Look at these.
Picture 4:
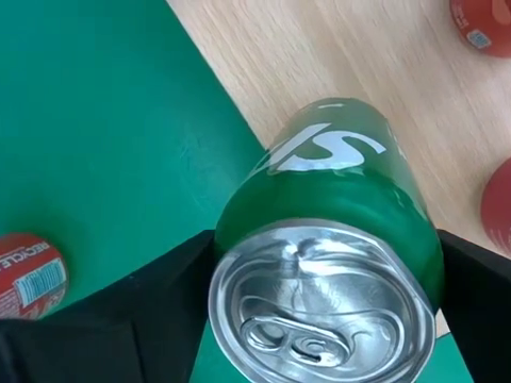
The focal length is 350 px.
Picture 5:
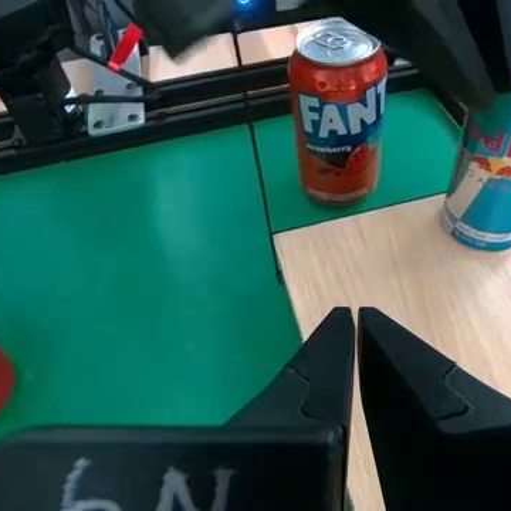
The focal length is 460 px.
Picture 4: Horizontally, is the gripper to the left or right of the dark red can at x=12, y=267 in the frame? right
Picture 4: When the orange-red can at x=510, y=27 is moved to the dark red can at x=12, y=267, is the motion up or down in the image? down
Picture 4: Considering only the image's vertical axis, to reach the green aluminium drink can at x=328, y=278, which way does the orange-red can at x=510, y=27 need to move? down
